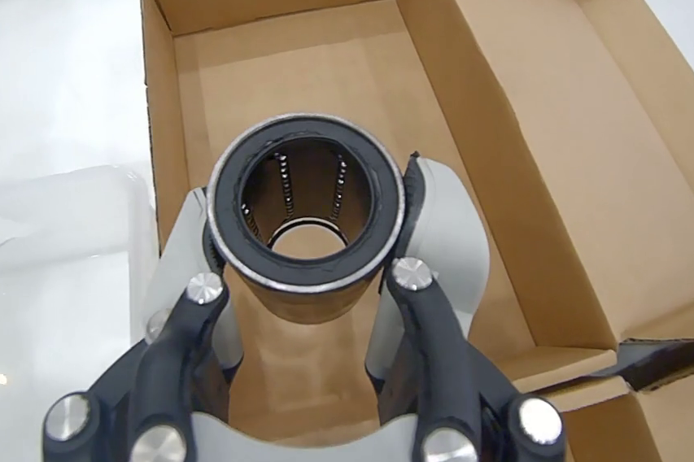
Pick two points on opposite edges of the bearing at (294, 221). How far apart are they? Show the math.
Real span ≈ 5.2 cm
Opposite edges: (243, 278), (372, 136)
Apparent span = sqrt((372 - 243)^2 + (278 - 136)^2) = 192 px
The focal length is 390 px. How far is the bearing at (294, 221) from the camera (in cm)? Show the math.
Distance from the camera = focal length * real span / apparent span = 390 * 5.2 / 192 = 10.6 cm
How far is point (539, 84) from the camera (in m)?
0.250
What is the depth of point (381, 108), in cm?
30.5
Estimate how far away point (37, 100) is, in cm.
31.8
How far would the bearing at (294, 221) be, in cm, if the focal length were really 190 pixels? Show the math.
Distance from the camera = focal length * real span / apparent span = 190 * 5.2 / 192 = 5.1 cm
